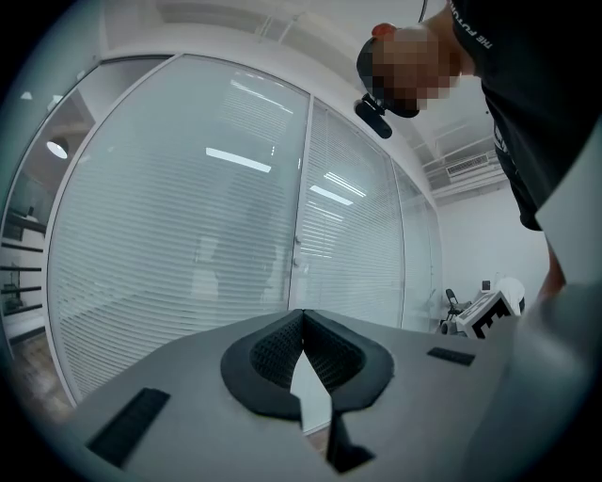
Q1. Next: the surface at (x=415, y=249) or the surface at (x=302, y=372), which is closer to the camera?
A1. The surface at (x=302, y=372).

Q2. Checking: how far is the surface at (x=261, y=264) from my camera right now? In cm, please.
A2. About 54.4 centimeters.

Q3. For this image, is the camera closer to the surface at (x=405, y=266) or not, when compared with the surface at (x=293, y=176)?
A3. Nope.

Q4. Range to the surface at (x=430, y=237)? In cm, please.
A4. About 184.4 centimeters.

